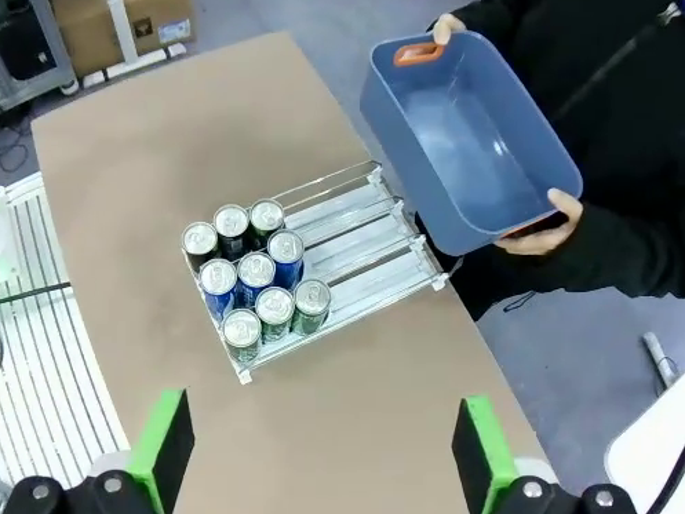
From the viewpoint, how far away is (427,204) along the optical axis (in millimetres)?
572

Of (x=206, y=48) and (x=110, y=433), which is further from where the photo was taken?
(x=206, y=48)

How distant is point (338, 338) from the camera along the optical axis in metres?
0.784

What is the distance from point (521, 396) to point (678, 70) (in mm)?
1486

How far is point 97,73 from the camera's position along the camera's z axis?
1.932 m

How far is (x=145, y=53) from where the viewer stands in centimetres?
201.3

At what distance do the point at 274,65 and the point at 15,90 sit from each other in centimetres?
143.5

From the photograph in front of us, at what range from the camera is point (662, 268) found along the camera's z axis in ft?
1.923

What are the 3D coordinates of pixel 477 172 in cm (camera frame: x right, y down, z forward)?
(18.6, -11.5, 65.6)

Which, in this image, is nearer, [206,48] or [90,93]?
[90,93]

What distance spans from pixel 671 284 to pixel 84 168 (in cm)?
101.8

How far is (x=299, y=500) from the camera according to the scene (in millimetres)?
678

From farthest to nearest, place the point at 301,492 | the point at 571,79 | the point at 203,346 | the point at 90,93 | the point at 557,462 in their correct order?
the point at 90,93 > the point at 557,462 > the point at 203,346 > the point at 301,492 > the point at 571,79

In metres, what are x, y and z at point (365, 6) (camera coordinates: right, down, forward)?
(0.135, -1.300, 2.343)

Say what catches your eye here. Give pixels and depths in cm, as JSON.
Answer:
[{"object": "cans", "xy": [254, 285], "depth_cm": 65.4}, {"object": "blue tub", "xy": [467, 146], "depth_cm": 67.3}, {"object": "dispenser", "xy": [357, 229], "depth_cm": 86.0}]

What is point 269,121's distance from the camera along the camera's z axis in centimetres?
92.8

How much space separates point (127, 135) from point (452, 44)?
621mm

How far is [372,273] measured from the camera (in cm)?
83.2
